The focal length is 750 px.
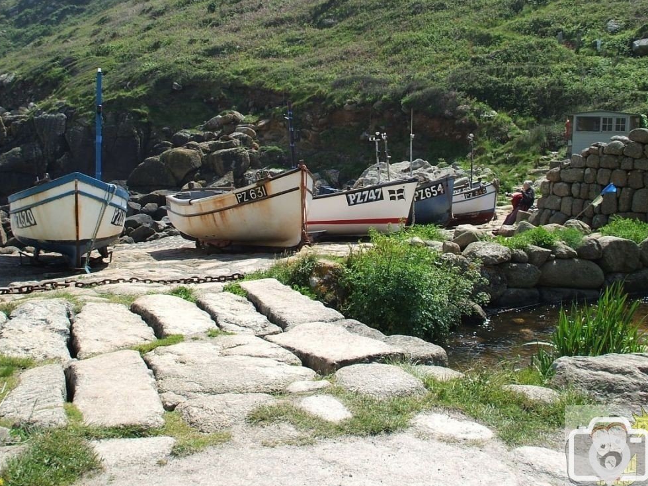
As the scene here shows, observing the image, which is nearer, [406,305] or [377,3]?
[406,305]

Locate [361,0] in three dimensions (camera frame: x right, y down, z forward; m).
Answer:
(2.28, -14.76, 45.93)

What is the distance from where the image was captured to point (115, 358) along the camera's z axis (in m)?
5.27

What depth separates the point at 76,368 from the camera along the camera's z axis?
5.00m

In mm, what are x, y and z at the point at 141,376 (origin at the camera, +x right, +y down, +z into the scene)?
(-1169, 854, 4825)

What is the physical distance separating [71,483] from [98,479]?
0.38 feet

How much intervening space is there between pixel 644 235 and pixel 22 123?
116 feet

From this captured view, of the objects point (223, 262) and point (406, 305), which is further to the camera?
point (223, 262)

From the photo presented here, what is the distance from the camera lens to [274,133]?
33.9 meters

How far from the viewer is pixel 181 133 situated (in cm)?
3431

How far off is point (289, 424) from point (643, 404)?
209 centimetres

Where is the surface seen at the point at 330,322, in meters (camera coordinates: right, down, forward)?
(0.06, 0.67, 6.39)

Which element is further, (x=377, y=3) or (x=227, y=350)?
(x=377, y=3)

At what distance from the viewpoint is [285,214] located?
13543mm

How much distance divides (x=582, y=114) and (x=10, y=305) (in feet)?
55.8

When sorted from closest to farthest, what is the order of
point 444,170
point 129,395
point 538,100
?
1. point 129,395
2. point 444,170
3. point 538,100

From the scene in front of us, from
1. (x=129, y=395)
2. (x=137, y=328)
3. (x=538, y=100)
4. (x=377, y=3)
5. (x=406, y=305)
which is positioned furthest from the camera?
(x=377, y=3)

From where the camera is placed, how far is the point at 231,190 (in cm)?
1468

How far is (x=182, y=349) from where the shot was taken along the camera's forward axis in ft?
18.1

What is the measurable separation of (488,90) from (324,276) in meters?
23.6

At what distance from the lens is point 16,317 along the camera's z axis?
6.59m

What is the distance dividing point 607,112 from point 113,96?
26.9m

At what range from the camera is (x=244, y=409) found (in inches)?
167
